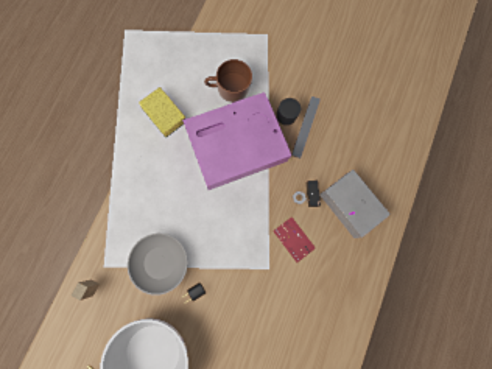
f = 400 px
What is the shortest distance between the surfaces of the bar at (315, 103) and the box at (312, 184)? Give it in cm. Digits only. 5.6
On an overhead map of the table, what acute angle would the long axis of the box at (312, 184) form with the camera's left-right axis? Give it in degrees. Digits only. 86
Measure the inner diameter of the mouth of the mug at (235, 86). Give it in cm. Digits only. 7.7
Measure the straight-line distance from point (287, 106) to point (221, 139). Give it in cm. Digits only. 16.8
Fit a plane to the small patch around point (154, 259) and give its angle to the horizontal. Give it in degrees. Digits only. 1
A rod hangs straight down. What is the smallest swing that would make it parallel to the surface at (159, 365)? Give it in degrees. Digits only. 90
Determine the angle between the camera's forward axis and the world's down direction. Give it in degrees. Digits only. 10
